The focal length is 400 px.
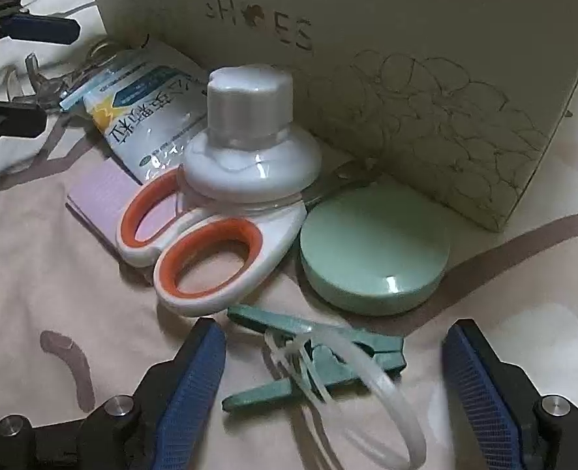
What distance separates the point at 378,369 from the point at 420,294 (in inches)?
1.12

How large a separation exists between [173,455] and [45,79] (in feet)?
0.792

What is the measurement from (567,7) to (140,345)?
0.154 metres

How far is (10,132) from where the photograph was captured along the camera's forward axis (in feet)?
0.521

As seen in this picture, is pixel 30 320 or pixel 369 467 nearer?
pixel 369 467

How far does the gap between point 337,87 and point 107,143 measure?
0.113 meters

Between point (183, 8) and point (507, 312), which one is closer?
point (507, 312)

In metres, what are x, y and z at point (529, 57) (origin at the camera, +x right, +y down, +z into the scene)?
(0.061, -0.046, 0.083)

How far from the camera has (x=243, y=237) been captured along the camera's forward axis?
0.131 m

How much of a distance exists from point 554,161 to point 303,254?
4.94 inches

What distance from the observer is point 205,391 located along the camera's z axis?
9.8 cm

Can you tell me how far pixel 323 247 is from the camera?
126 mm

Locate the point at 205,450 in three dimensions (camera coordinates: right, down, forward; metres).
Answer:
(-0.025, 0.060, 0.100)

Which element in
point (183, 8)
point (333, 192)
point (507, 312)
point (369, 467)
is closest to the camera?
point (369, 467)

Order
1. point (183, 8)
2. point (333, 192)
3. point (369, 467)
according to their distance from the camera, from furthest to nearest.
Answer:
point (183, 8) > point (333, 192) > point (369, 467)

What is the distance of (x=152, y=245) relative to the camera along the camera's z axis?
129mm

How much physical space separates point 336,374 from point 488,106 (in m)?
0.087

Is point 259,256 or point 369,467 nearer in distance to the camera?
point 369,467

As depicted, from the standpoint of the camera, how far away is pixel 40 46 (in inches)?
10.23

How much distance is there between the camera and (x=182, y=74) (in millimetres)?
184

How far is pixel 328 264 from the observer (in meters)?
0.122

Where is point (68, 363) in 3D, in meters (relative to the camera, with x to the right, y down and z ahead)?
(-0.077, 0.044, 0.119)

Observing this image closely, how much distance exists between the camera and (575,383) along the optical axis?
0.098 metres
